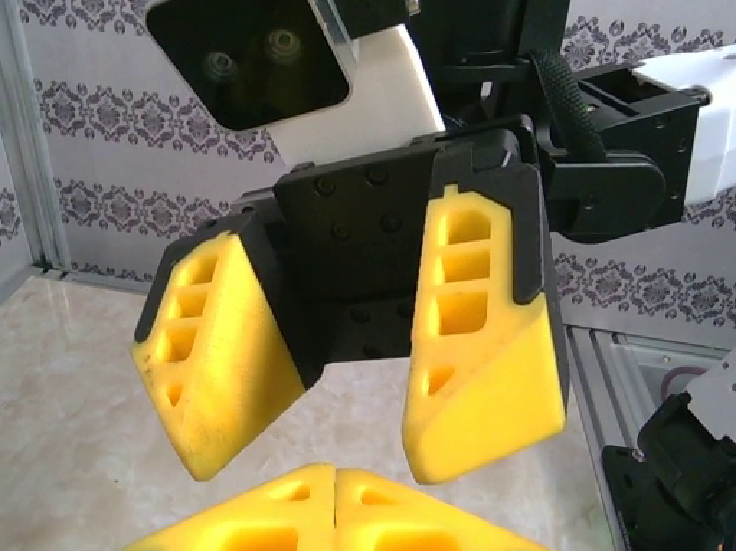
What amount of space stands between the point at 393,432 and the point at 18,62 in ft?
2.042

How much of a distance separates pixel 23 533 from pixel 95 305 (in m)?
0.319

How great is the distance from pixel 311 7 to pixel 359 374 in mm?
546

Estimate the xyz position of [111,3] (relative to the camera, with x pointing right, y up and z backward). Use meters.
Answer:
(-0.291, 0.309, -0.627)

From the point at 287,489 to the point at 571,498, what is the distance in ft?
1.732

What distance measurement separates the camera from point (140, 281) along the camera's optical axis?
2.681 feet

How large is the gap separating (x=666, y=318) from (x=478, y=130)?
695 millimetres

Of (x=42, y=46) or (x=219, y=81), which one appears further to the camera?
(x=42, y=46)

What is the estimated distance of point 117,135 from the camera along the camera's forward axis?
0.711 metres

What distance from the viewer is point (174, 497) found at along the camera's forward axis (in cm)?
48.4

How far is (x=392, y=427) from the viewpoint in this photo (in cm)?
58.4

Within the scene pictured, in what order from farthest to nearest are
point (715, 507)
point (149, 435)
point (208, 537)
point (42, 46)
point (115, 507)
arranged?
point (42, 46), point (149, 435), point (115, 507), point (715, 507), point (208, 537)

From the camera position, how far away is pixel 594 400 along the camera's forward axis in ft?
2.150

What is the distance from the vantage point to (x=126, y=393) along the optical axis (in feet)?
1.899

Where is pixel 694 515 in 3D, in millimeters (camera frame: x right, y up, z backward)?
(240, -177, -424)

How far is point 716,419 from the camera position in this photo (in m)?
0.415

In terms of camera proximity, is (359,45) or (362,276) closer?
(359,45)

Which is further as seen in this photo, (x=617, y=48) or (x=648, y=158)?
(x=617, y=48)

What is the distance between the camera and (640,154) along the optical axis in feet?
0.770

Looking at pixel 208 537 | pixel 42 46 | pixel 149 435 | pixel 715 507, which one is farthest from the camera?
pixel 42 46

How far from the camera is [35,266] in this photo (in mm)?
787

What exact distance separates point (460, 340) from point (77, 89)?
734 millimetres

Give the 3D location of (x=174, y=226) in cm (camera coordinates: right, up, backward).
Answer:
(-26.8, 6.8, -77.3)
